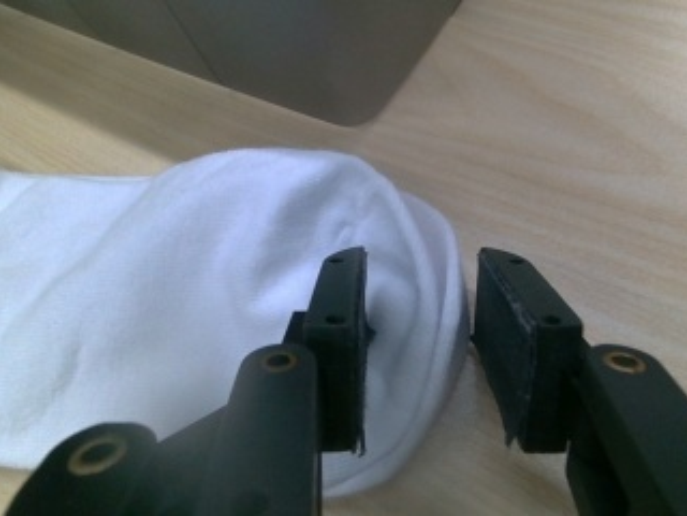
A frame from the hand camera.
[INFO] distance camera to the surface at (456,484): 100 mm.
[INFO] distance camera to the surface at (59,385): 105 mm.
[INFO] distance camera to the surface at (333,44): 114 mm.
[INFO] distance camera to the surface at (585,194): 121 mm.
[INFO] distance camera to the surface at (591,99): 134 mm.
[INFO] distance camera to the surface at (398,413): 89 mm.
